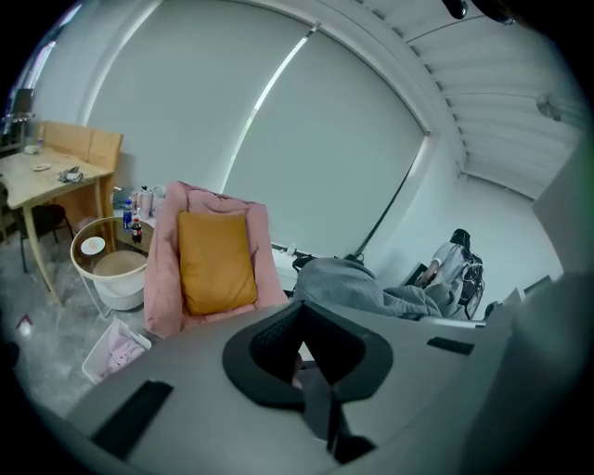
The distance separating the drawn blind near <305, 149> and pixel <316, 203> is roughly fifty centimetres.
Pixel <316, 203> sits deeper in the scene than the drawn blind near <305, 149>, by twenty-eight centimetres.
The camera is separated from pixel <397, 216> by one hundred forty-nine centimetres.
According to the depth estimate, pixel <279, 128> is ninety-one centimetres from the camera.
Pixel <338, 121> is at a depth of ninety-eight centimetres.
